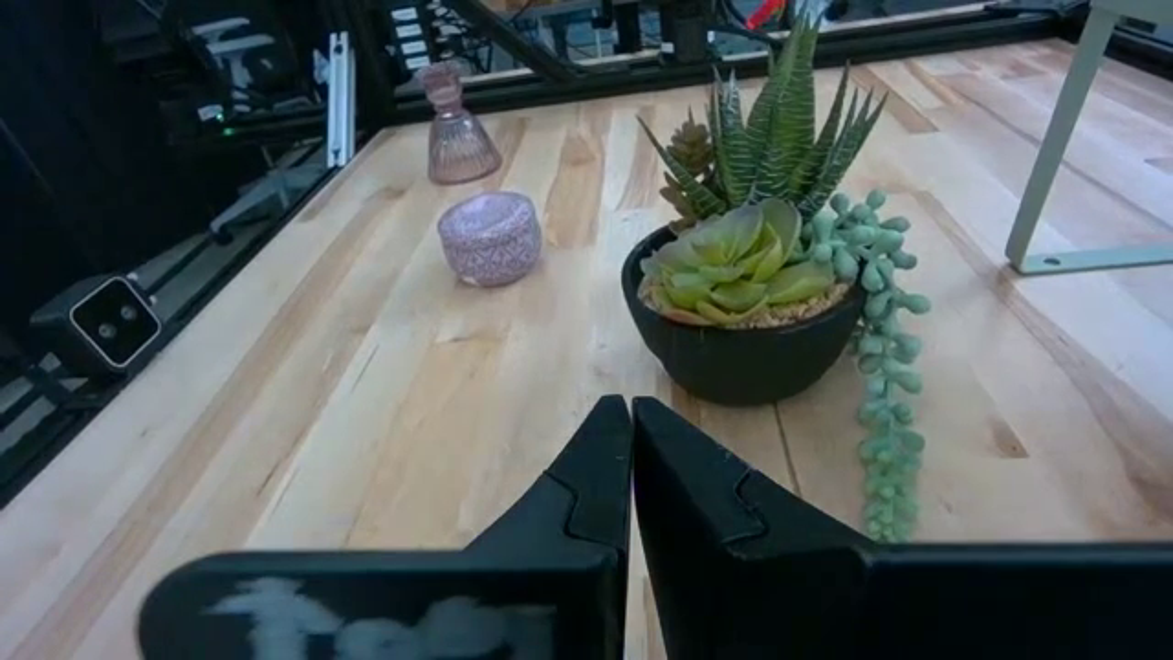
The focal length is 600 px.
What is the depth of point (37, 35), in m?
1.991
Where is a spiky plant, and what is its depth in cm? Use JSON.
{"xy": [776, 162], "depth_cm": 24.3}
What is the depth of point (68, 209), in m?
2.091
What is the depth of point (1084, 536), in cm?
19.6
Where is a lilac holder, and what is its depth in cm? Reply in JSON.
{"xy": [490, 230], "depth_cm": 35.2}
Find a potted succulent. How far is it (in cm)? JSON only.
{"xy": [759, 283], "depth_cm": 22.1}
